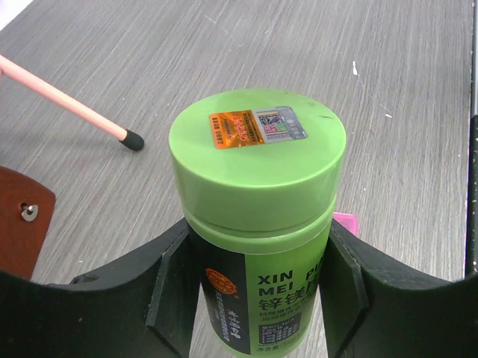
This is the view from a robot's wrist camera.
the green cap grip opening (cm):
4.3
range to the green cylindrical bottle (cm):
8.8
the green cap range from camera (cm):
7.4
